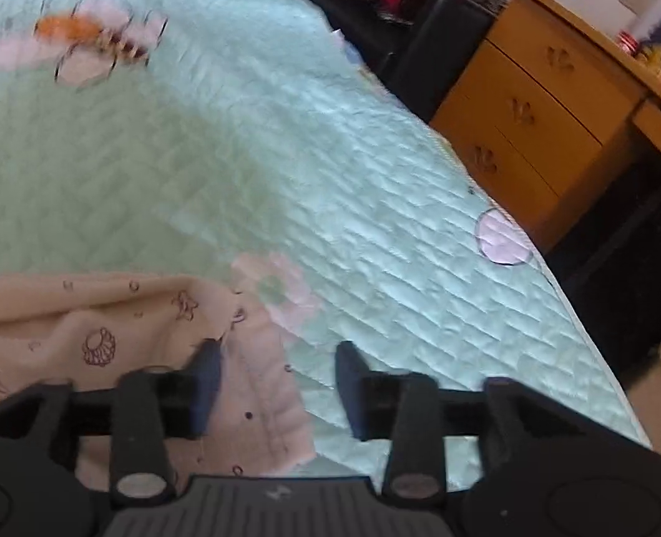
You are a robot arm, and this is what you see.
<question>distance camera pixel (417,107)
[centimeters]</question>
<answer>~109.9 centimeters.</answer>
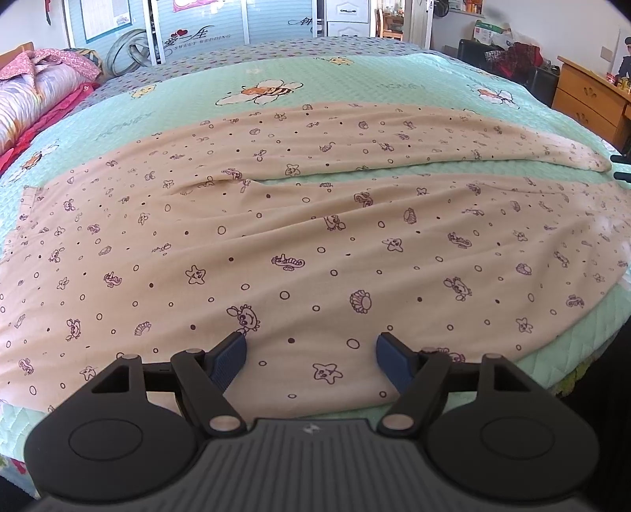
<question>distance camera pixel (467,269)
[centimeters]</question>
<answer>~17.4 centimeters.</answer>
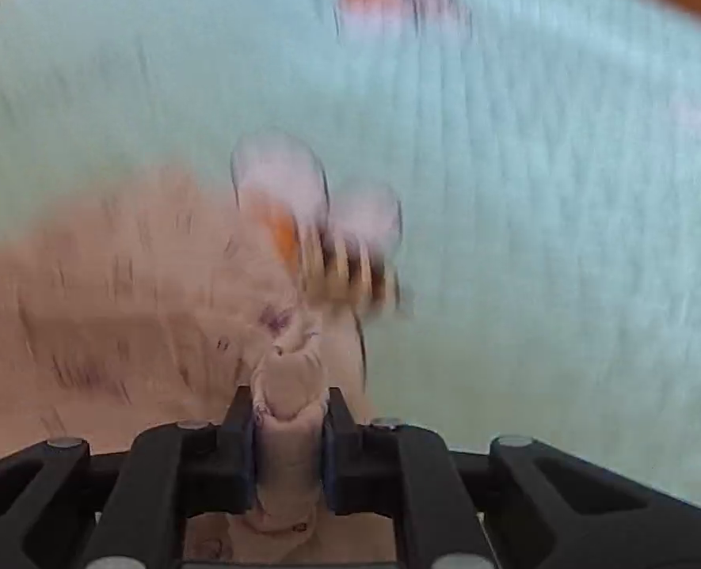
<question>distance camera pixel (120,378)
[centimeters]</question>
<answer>~15.8 centimeters.</answer>
